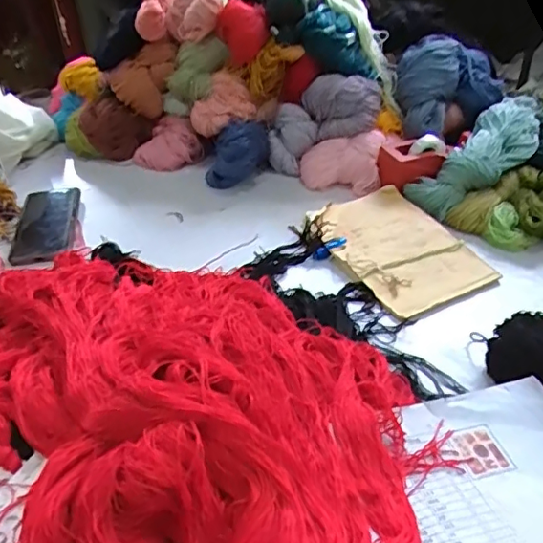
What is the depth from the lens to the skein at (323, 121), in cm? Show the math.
Edges: (268, 157), (380, 87)
Actual size parallel to the image plane ~ 19.8 cm
Apparent size = sqrt((380 - 268)**2 + (157 - 87)**2) = 132 px
Focal length ~ 550 px
Depth = focal length * actual size / apparent size = 550 * 19.8 / 132 = 82.5 cm
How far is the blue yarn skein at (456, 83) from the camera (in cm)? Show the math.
Edges: (395, 88), (504, 88)
Actual size parallel to the image plane ~ 16.2 cm
Apparent size = 504 - 395 = 109 px
Depth = focal length * actual size / apparent size = 550 * 16.2 / 109 = 81.7 cm
